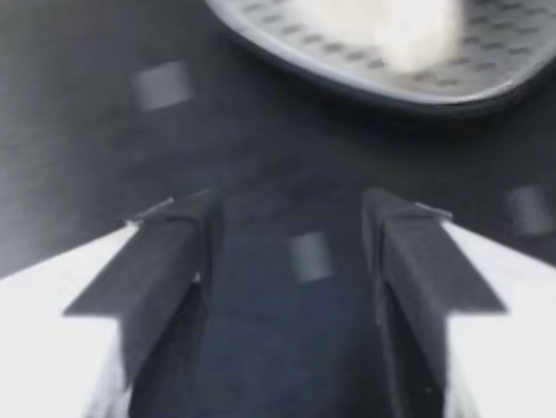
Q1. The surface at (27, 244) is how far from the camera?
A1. 33 cm

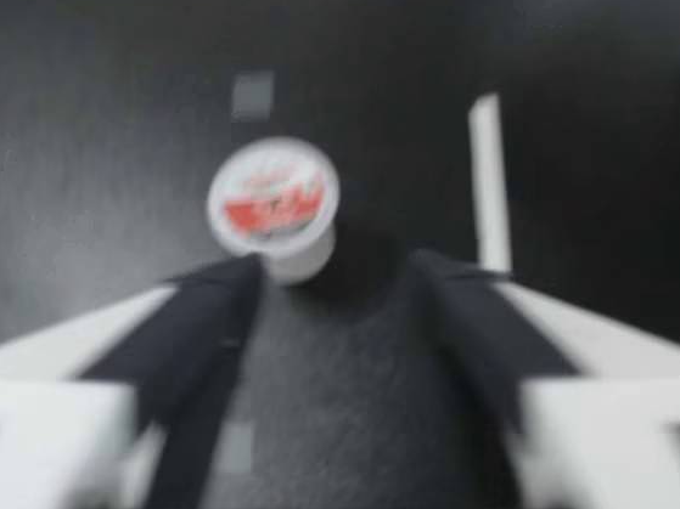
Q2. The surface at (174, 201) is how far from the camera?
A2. 34 cm

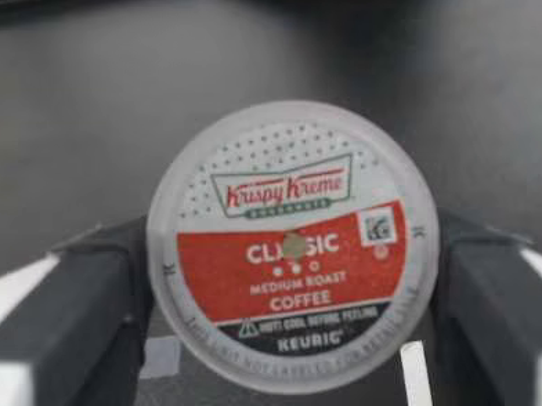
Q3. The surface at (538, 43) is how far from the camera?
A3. 48 cm

